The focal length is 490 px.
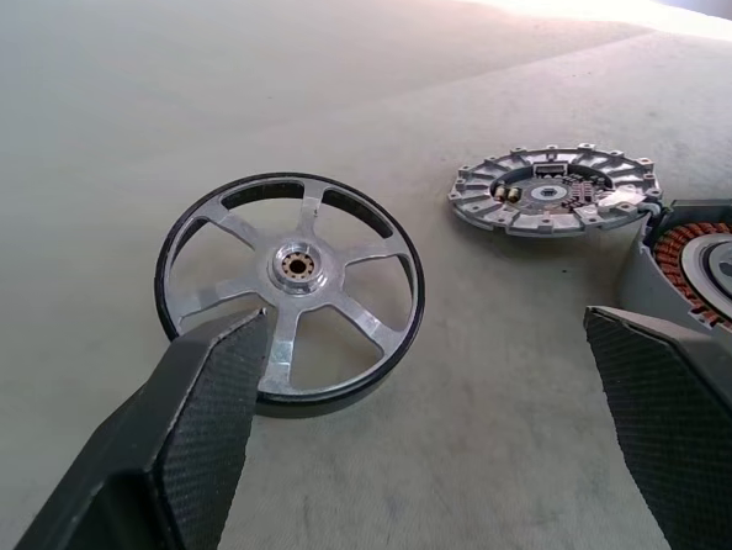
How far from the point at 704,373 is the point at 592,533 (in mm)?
87

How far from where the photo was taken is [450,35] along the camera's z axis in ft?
1.412

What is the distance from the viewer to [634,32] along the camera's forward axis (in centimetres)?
46.9

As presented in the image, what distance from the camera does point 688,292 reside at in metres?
0.162

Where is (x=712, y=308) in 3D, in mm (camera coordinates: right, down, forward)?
(114, 11, 158)

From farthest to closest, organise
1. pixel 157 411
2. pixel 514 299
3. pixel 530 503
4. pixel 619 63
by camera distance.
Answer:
pixel 619 63 → pixel 514 299 → pixel 530 503 → pixel 157 411

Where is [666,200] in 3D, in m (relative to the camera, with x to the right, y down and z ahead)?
(0.151, -0.038, 0.243)

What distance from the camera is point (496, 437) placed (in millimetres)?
151

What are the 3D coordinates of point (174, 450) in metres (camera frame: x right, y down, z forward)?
(-0.024, 0.022, 0.060)

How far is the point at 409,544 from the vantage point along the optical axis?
0.127 m

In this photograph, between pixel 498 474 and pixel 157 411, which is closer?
pixel 157 411

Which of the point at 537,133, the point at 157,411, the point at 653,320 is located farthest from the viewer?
the point at 537,133

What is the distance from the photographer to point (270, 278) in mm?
155

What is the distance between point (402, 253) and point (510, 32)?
0.369m

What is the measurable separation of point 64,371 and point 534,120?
283mm

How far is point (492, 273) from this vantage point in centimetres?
20.4

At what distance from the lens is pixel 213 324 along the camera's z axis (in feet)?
0.283

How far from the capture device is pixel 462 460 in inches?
5.69

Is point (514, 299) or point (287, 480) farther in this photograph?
point (514, 299)

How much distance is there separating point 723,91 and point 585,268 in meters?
0.268

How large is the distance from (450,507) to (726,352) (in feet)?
0.289

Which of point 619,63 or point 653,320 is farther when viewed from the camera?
point 619,63

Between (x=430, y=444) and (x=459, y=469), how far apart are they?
0.011m
